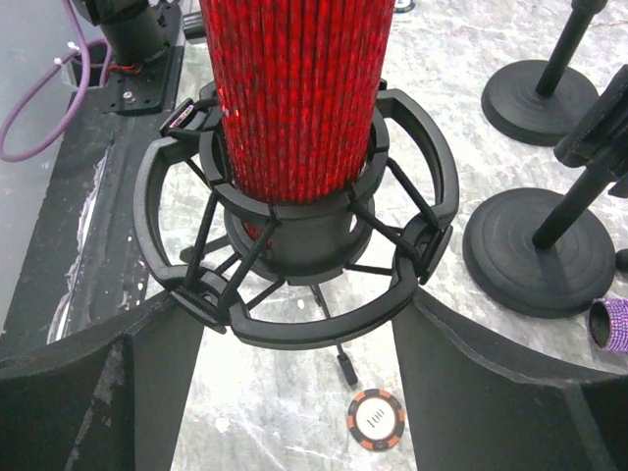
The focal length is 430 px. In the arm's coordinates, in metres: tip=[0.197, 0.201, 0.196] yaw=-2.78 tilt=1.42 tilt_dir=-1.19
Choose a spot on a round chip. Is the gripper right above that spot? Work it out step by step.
Round chip: pixel (375, 411)
Going straight down, the gripper lands at: (295, 287)
Offset right in the image ≈ 0.035 m
Offset up in the image ≈ -0.012 m
Image right, in the arm's axes = (cos(yaw), sin(yaw)) = (cos(-2.78), sin(-2.78)) = (-0.935, -0.354)
Image up, in the arm's axes = (-sin(yaw), cos(yaw)) = (0.354, -0.935)
Move = offset right * image right + offset up * image up = 0.035 * (-0.935, -0.354) + (-0.012) * (0.354, -0.935) = (-0.037, -0.001) m
New position = tip + move = (0.197, 0.201) + (-0.037, -0.001) = (0.160, 0.200) m
Length of the move = sqrt((-0.037)^2 + (-0.001)^2) = 0.037 m
Lined up (within 0.02 m)? 0.037 >= 0.02, so no
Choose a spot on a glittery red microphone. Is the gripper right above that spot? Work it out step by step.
Glittery red microphone: pixel (296, 49)
Going straight down, the gripper lands at: (295, 287)
Offset right in the image ≈ 0.012 m
Offset up in the image ≈ 0.005 m
Image right, in the arm's axes = (cos(yaw), sin(yaw)) = (cos(-2.78), sin(-2.78)) = (-0.935, -0.354)
Image up, in the arm's axes = (-sin(yaw), cos(yaw)) = (0.354, -0.935)
Move = offset right * image right + offset up * image up = 0.012 * (-0.935, -0.354) + 0.005 * (0.354, -0.935) = (-0.009, -0.009) m
New position = tip + move = (0.197, 0.201) + (-0.009, -0.009) = (0.188, 0.192) m
Length of the move = sqrt((-0.009)^2 + (-0.009)^2) = 0.013 m
Lined up (within 0.02 m)? 0.013 < 0.02, so yes
